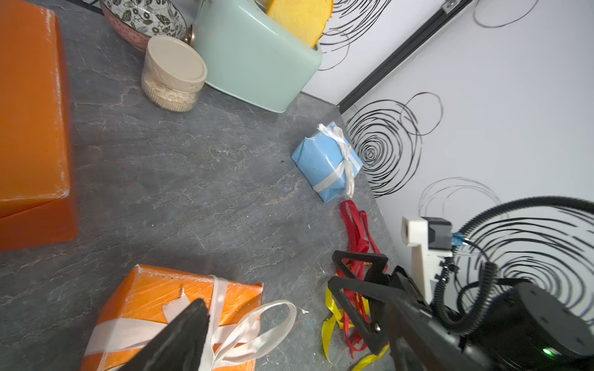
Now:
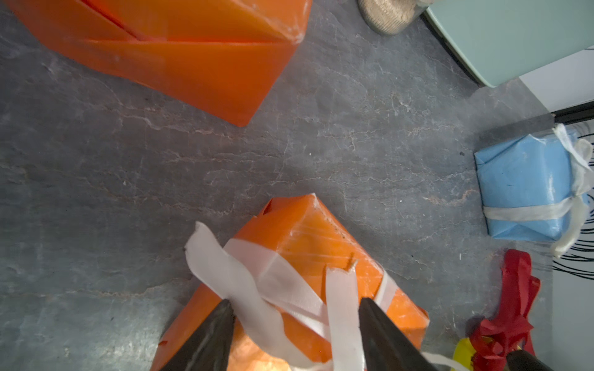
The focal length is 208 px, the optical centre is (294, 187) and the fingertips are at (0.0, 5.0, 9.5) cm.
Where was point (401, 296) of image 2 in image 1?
[233, 286]
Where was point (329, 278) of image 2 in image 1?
[166, 310]
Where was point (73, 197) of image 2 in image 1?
out of view
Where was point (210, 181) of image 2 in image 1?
[57, 298]
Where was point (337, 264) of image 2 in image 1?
[171, 297]
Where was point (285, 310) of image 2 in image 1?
[136, 348]
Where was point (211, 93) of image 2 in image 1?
[20, 237]
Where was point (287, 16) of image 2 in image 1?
[50, 188]
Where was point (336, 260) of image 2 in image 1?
[169, 296]
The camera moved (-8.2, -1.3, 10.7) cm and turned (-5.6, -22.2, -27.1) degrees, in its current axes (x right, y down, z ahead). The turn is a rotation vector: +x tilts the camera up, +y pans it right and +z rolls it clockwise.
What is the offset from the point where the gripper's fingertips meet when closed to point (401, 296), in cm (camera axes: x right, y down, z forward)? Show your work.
Match in image 1: (233, 286)
Lens distortion: small
Corrected for the turn = (233, 286) rotated by (5.6, 22.2, 27.1) degrees = (283, 240)
Shift in x = 283 - 401 = -118 px
Pixels from centre = 283 - 294 = -11 px
Depth = (focal length × move right - pixels from centre × move ahead) / shift = (208 × (-8.2) - (-11) × 10.7) / (-118) = (-1705.6 - (-117.7)) / (-118) = -1587.9 / (-118) = 13.5 cm
Right of the camera ≈ 6.9 cm
Down from the camera ≈ 6.6 cm
From the fingertips = (right, down, depth) - fingertips = (6.9, 6.6, 13.5) - (0.0, 5.0, 9.5) = (6.9, 1.6, 4.0) cm
Between the fingers? no
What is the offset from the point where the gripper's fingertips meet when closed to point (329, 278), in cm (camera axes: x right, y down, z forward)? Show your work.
Match in image 1: (166, 310)
Lens distortion: small
Corrected for the turn = (166, 310) rotated by (5.6, 22.2, 27.1) degrees = (232, 227)
Shift in x = 232 - 329 = -97 px
Pixels from centre = 232 - 294 = -62 px
Depth = (focal length × move right - pixels from centre × move ahead) / shift = (208 × (-8.2) - (-62) × 10.7) / (-97) = (-1705.6 - (-663.4)) / (-97) = -1042.2 / (-97) = 10.7 cm
Right of the camera ≈ 1.8 cm
Down from the camera ≈ 4.4 cm
From the fingertips = (right, down, depth) - fingertips = (1.8, 4.4, 10.7) - (0.0, 5.0, 9.5) = (1.8, -0.6, 1.2) cm
Between the fingers? maybe
